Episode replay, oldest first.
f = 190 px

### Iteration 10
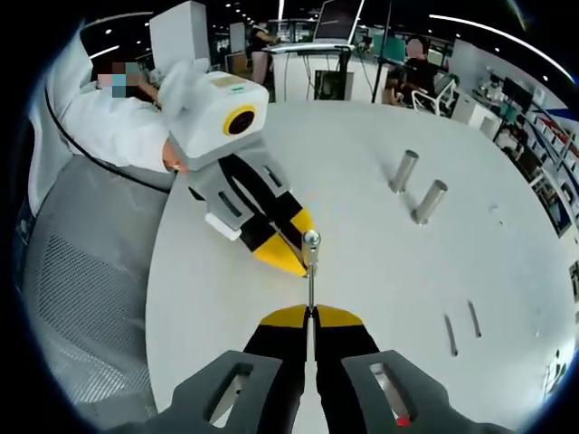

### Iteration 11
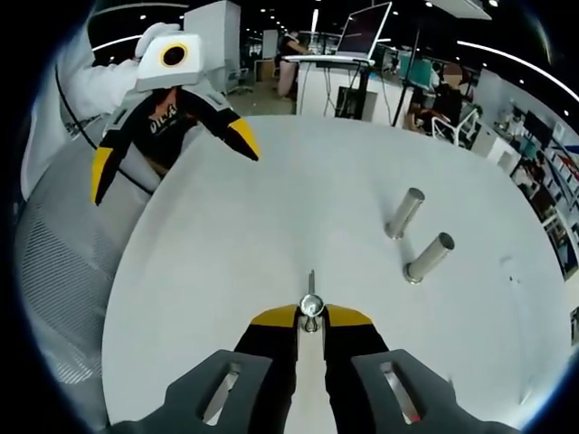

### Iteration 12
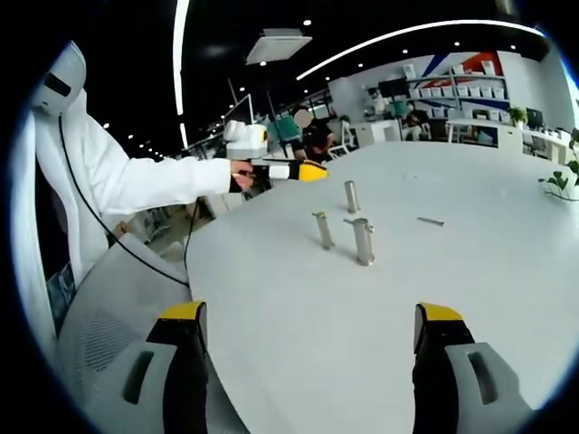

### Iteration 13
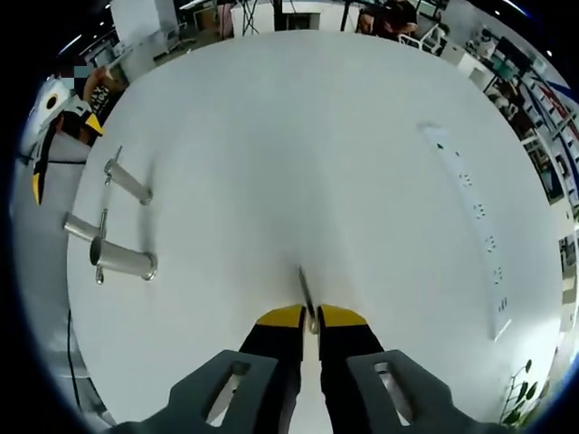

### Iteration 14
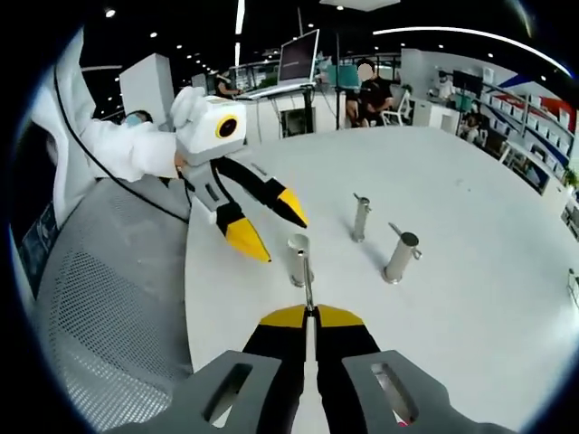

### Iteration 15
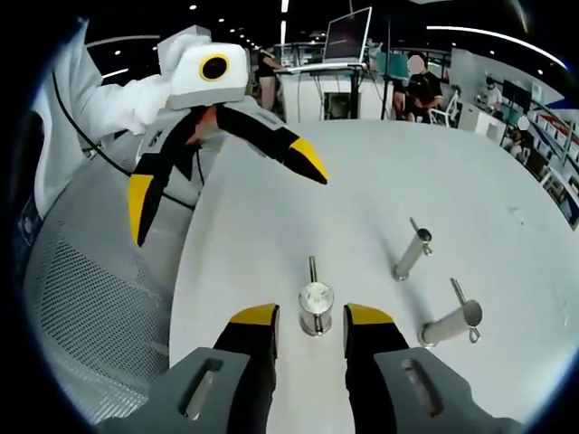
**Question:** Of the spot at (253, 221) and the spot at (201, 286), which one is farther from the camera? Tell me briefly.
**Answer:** The spot at (253, 221) is further away.

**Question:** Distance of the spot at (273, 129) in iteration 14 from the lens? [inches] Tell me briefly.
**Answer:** 73.9 in.

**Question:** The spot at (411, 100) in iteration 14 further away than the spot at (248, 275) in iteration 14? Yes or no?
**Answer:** Yes

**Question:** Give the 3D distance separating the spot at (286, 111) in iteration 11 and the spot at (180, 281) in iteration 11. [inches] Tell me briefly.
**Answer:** It's about 116.1 in.

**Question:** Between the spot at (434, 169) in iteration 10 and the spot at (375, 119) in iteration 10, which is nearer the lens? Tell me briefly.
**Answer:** Should be the spot at (434, 169) in iteration 10.

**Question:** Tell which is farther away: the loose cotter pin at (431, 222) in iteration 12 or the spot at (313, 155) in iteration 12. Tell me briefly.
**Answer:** That would be the spot at (313, 155) in iteration 12.

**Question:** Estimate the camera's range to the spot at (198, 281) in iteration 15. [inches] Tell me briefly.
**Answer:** 7.0 in or so.

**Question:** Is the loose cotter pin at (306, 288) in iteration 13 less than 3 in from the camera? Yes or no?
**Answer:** No

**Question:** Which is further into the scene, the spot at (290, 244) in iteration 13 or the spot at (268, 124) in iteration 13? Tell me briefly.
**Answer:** That would be the spot at (268, 124) in iteration 13.

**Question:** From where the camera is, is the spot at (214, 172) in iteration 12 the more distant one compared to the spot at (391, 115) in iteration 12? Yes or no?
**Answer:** No

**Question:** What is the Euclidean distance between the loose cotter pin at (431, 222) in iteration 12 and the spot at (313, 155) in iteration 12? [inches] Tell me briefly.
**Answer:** I'd say 87.5 in.

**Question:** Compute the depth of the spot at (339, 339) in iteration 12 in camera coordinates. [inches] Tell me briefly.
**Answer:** The camera is 6.5 in from the spot at (339, 339) in iteration 12.

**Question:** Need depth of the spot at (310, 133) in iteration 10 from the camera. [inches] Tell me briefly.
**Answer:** I'd estimate 13.5 in.

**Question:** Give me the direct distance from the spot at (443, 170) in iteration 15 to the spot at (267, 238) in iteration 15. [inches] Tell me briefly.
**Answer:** Straight line: 14.2 in.

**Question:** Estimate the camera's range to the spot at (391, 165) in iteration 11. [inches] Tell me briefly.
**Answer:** About 12.4 in.

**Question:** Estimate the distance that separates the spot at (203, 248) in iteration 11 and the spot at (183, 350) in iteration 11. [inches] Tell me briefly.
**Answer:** Straight line: 4.4 in.

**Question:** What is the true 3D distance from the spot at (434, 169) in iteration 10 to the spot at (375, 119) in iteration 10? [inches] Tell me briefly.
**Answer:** About 8.0 in, straight-line.

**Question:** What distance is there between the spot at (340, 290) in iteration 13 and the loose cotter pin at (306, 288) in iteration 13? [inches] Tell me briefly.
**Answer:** I'd say 1.0 in.

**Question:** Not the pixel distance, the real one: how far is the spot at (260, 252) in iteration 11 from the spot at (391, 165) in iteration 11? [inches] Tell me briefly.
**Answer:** The distance is about 10.9 in.

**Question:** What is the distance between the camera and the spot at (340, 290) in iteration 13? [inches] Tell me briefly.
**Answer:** That's 5.2 in.

